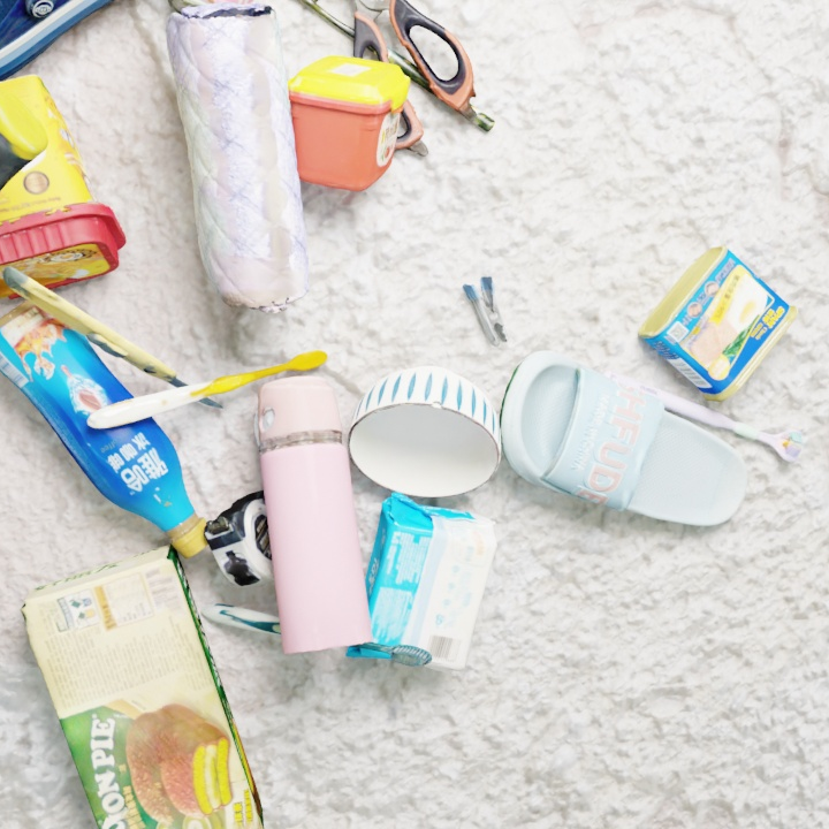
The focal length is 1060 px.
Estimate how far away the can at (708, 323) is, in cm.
86.9
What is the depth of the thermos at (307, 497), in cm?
78.3
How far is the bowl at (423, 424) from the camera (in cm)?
81.3
